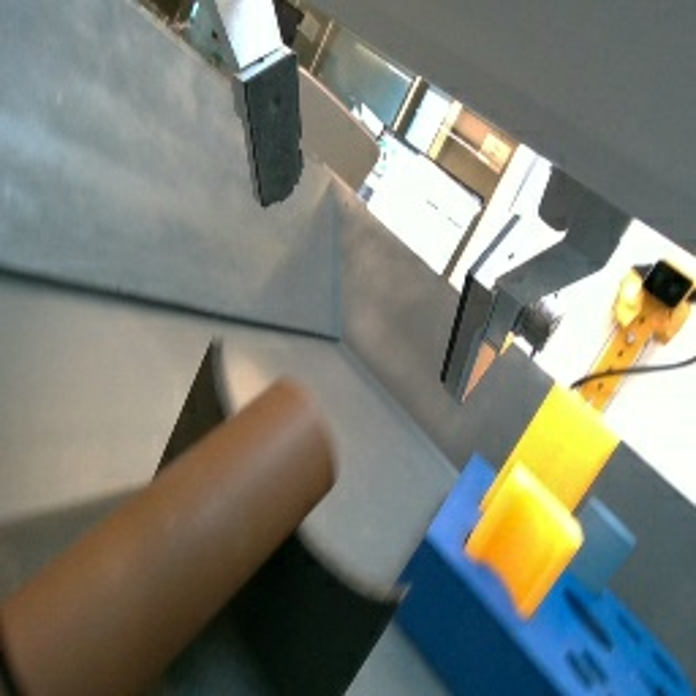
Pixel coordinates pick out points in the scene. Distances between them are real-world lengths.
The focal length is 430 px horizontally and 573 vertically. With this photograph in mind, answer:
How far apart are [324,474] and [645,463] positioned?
483 mm

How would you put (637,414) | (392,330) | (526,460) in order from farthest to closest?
1. (637,414)
2. (392,330)
3. (526,460)

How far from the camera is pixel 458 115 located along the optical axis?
12.627ft

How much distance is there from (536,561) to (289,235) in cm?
40.3

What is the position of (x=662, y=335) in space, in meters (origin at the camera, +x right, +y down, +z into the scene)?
(0.403, -0.012, 0.526)

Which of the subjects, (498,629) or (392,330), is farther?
(392,330)

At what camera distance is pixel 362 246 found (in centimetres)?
65.5

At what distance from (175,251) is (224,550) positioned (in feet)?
0.98

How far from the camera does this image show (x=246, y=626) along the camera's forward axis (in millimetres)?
183

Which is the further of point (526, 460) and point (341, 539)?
point (526, 460)

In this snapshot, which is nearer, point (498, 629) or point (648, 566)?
point (498, 629)

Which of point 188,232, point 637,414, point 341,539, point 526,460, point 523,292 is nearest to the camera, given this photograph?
point 523,292

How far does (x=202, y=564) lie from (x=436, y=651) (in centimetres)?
19.0

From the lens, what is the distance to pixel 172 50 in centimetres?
41.1

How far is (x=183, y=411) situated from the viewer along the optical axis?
0.21 metres

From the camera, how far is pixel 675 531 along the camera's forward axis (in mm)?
456

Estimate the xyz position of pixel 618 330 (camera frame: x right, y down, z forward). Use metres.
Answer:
(0.362, -0.017, 0.548)

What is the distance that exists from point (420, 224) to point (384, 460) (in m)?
1.99

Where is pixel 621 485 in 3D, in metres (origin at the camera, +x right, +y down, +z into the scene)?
(0.324, 0.119, 0.485)

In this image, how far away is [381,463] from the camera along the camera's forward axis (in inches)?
16.97

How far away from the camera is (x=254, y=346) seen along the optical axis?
434mm

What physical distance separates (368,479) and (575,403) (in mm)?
176

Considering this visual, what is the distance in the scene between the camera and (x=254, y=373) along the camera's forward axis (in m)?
0.39
